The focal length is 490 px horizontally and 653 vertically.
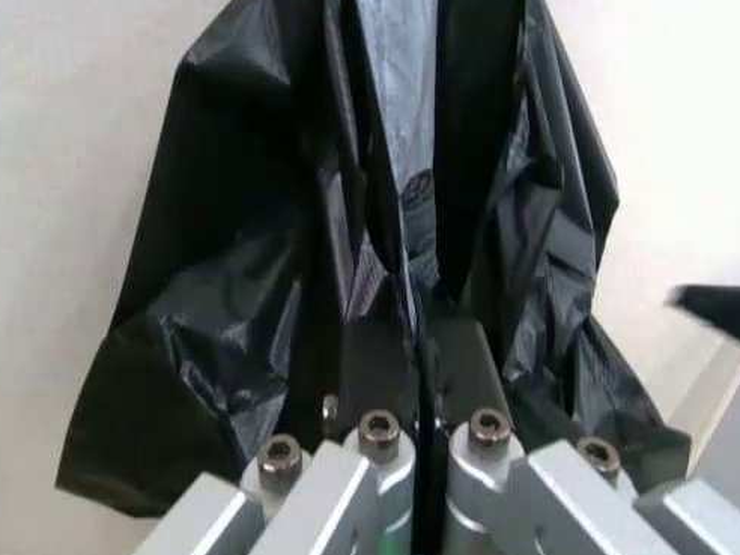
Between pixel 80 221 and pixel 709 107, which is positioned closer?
pixel 80 221

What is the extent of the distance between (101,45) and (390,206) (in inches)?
8.21

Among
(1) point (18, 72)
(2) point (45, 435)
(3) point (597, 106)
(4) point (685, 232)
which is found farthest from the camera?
(4) point (685, 232)

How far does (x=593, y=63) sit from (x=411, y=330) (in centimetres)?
34.4

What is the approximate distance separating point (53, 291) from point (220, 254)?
184mm

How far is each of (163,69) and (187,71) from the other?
0.447 ft

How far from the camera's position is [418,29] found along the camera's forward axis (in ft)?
0.461

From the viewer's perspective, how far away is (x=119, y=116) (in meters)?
0.271

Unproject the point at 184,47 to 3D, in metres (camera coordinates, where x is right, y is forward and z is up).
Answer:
(-0.102, 0.272, 0.095)

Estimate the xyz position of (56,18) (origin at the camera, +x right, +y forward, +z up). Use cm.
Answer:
(-15.7, 24.4, 9.7)

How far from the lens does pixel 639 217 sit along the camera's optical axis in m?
0.486

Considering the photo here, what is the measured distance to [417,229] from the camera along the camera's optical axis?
0.134 m

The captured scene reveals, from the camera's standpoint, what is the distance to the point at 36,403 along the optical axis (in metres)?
0.311

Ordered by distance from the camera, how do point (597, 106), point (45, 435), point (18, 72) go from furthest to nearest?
point (597, 106) → point (45, 435) → point (18, 72)

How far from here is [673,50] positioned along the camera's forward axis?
0.419 m

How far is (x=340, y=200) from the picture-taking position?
14.2cm

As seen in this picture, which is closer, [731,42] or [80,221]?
[80,221]

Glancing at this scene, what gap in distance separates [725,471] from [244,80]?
32.79 inches

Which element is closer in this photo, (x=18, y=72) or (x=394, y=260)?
(x=394, y=260)

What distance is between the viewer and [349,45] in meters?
0.135

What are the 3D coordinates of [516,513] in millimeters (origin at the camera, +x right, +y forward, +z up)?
(25, 80, -29)

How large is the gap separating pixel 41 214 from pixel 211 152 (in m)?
0.172

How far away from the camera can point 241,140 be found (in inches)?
6.31
